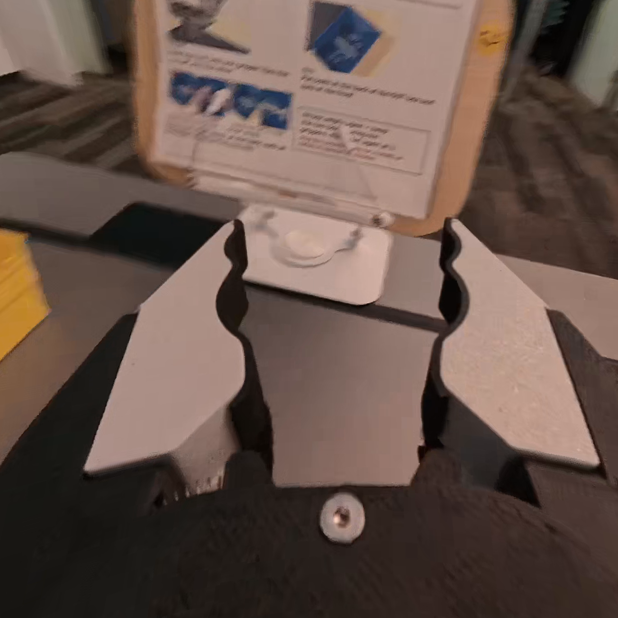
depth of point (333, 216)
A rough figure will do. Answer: 37 cm
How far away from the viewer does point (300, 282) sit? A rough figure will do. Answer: 49 cm
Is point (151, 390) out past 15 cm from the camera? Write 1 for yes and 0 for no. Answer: 0
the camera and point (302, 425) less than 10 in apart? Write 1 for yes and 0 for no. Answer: 0
